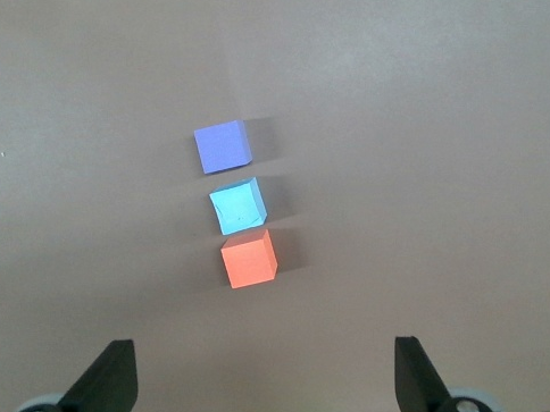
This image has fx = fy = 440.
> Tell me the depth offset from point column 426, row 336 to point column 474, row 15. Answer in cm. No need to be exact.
-11 centimetres
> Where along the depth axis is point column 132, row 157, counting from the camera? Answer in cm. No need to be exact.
66 centimetres
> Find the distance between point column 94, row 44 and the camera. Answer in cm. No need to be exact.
63 centimetres
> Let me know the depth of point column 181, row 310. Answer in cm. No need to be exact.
71 centimetres
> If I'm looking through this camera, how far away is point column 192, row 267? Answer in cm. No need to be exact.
69 centimetres
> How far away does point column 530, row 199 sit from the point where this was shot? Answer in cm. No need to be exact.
62 centimetres
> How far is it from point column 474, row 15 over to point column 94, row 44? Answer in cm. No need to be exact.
54 centimetres
